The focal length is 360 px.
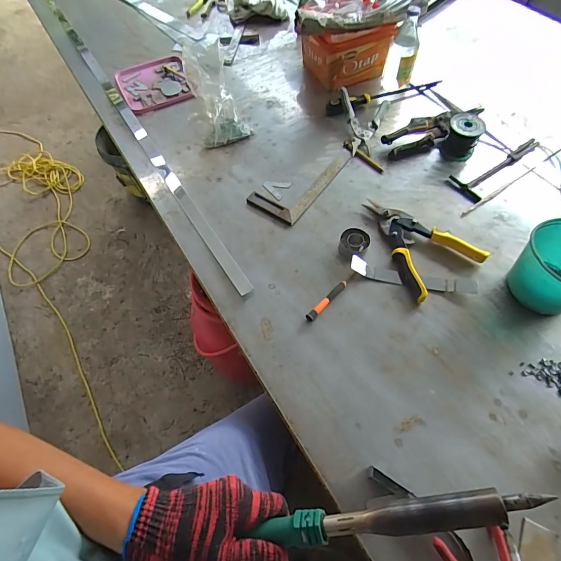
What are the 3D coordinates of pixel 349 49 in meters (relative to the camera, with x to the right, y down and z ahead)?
(0.160, -0.536, 0.840)

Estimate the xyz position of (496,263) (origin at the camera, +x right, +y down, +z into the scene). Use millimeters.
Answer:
(394, -32, 659)

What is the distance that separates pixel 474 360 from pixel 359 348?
180mm

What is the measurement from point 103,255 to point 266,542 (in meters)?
1.611

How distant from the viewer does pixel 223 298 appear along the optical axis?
25.52 inches

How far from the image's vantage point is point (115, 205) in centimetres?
174.0

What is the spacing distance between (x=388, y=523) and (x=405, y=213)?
0.544 metres

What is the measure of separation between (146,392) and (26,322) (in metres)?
0.606

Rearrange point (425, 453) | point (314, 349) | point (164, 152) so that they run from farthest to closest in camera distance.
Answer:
point (164, 152), point (314, 349), point (425, 453)

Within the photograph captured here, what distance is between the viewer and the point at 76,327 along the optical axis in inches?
56.47

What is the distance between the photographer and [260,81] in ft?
3.178

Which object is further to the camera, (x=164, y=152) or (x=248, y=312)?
(x=164, y=152)

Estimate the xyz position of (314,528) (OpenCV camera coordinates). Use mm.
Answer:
(28, 208, 303)

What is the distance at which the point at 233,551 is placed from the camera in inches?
12.00

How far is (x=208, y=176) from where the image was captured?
783 mm

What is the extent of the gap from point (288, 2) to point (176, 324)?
46.43 inches

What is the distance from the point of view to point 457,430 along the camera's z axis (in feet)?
1.703

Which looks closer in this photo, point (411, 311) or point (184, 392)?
point (411, 311)

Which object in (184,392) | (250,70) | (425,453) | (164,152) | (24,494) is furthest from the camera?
(184,392)

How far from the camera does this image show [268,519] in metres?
0.325

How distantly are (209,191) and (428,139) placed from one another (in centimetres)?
49.5

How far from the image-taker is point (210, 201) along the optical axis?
758 mm
